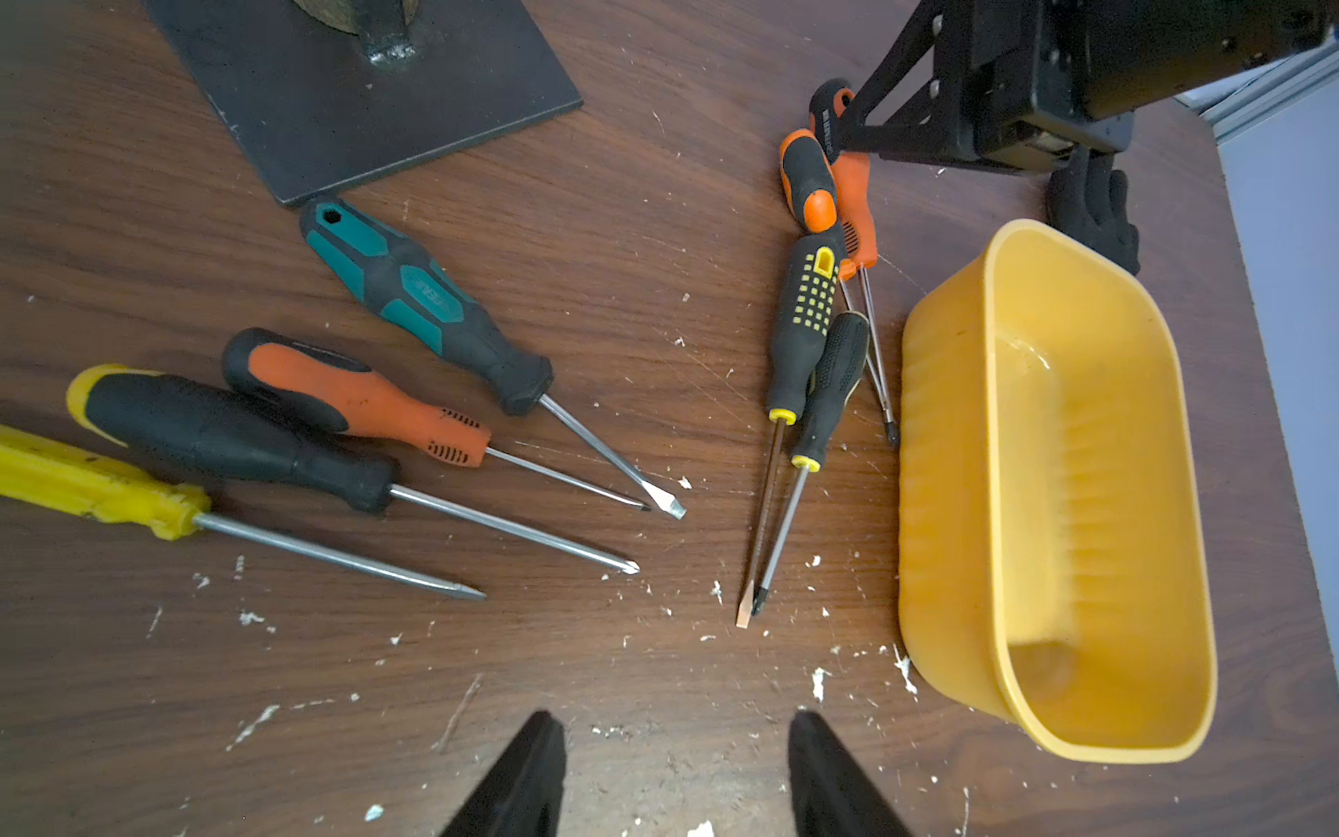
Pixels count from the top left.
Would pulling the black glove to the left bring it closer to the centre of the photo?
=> yes
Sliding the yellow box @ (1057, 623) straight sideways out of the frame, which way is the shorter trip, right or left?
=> right
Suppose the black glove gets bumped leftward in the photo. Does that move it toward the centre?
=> yes
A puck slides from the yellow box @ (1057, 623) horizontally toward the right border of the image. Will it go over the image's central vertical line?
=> no
